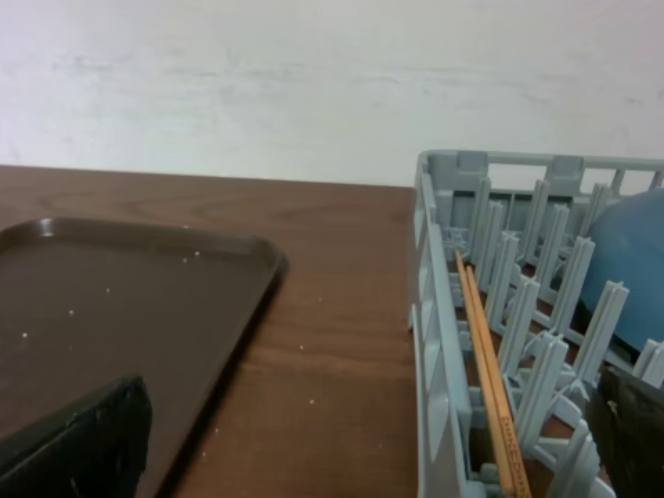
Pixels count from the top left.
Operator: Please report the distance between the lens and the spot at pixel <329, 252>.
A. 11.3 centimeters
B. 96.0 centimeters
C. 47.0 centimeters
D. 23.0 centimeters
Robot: C
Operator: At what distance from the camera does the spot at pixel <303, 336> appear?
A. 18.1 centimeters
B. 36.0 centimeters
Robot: B
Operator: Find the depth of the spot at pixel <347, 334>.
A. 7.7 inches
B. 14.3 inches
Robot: B
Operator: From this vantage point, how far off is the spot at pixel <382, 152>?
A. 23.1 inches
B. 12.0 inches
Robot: A
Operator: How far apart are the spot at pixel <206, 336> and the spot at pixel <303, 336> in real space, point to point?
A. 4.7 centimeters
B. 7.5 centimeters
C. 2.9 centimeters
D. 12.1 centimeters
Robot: B
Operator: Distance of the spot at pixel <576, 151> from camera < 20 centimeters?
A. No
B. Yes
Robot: A
